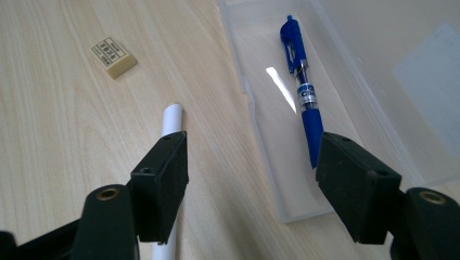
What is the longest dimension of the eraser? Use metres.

about 0.032 m

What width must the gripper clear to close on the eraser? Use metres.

about 0.020 m

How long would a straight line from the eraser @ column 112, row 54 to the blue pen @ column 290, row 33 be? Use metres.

about 0.142 m

